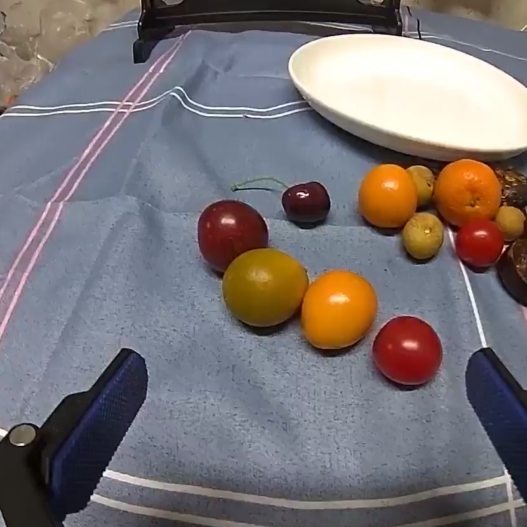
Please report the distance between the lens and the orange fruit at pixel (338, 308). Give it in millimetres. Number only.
170
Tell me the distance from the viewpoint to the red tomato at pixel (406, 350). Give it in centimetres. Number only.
16.0
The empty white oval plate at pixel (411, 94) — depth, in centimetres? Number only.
36.8
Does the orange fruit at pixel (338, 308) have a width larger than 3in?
No.
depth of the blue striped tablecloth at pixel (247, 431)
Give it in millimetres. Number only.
153
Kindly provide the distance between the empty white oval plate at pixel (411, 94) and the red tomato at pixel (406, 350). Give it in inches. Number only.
11.6
